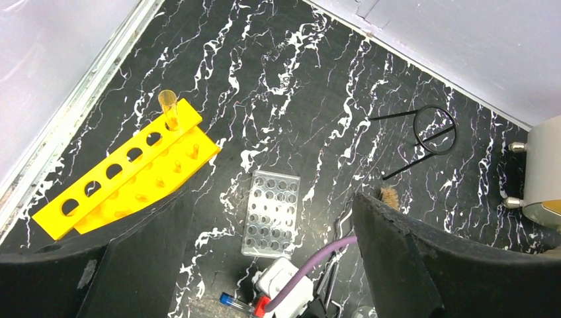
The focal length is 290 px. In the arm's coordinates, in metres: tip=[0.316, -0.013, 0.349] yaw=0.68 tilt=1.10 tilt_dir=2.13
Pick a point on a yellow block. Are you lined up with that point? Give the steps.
Yellow block: pixel (172, 159)
Where the gripper would land if lowered vertically: (224, 214)
Offset right in the image: about -0.086 m
Offset up in the image: about 0.084 m
Image right, in the arm's axes = (cos(yaw), sin(yaw)) = (cos(0.68), sin(0.68)) = (0.778, 0.629)
Image up, in the arm's axes = (-sin(yaw), cos(yaw)) = (-0.629, 0.778)
Move = offset right * image right + offset up * image up = -0.086 * (0.778, 0.629) + 0.084 * (-0.629, 0.778) = (-0.120, 0.011) m
New position = tip + move = (0.316, -0.013) + (-0.120, 0.011) = (0.196, -0.002) m
Length of the move = sqrt((-0.120)^2 + 0.011^2) = 0.121 m
Lined up (within 0.02 m)? 0.121 >= 0.02, so no
